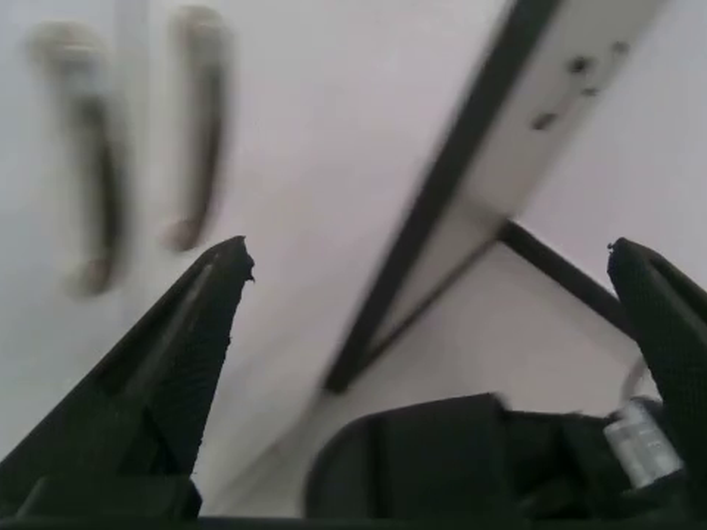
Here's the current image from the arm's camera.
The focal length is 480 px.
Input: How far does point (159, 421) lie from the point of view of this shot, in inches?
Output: Point (159, 421) has a depth from the camera of 3.3in.
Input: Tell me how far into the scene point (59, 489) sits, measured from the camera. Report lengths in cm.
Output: The distance between the lens and point (59, 489) is 6.6cm.
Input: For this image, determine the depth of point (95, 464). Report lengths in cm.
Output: In camera coordinates, point (95, 464) has a depth of 6.9cm.
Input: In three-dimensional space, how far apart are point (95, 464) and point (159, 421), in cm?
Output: Taking depth into account, point (95, 464) and point (159, 421) are 1.4cm apart.
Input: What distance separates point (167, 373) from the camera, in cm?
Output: Measured from the camera, point (167, 373) is 8.6cm away.
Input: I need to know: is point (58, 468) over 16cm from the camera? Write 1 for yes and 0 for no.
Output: 0
